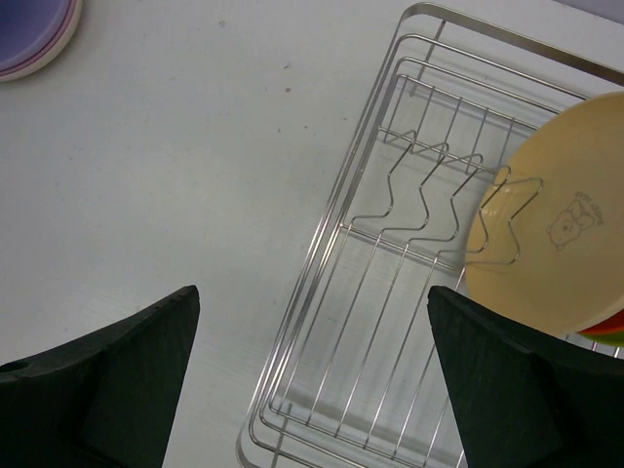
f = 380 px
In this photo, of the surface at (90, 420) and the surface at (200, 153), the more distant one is the surface at (200, 153).
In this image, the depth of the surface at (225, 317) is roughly 397 millimeters.
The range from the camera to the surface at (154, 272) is 401 millimeters.
